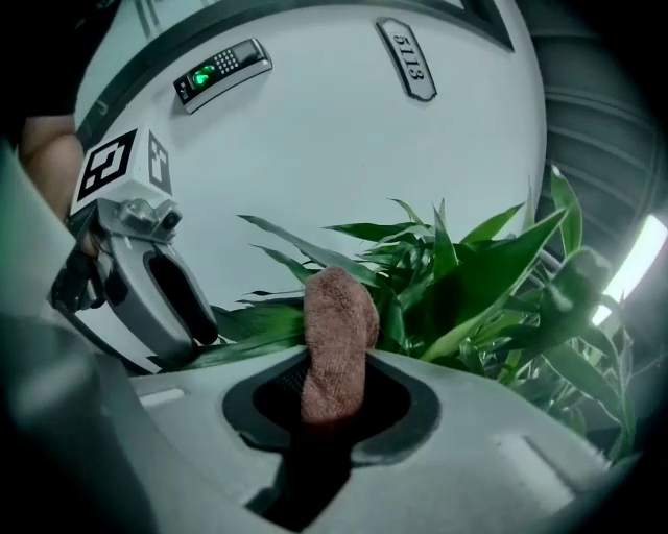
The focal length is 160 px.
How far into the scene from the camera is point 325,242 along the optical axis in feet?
1.35

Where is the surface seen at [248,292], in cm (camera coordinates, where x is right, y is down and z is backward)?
(-25.4, 7.4, -42.1)

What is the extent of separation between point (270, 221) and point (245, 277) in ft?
0.57

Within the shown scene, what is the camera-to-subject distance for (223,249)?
337mm

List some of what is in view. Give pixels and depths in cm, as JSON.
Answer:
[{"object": "cloth", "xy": [337, 323], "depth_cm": 8.5}]

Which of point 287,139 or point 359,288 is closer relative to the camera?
point 359,288

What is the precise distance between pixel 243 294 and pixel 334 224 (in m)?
0.32

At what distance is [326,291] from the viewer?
3.84 inches

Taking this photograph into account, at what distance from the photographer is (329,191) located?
344mm

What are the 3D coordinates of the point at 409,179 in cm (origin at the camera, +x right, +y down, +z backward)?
(20.1, -24.0, -37.8)

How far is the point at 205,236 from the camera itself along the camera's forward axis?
30.5cm

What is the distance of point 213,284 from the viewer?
372 mm

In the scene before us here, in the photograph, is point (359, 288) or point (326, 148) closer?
point (359, 288)

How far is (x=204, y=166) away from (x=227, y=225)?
13.9 cm

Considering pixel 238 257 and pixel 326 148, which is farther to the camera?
pixel 238 257

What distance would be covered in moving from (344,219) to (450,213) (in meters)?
0.41

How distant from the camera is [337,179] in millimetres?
334

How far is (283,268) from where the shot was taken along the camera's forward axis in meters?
0.42
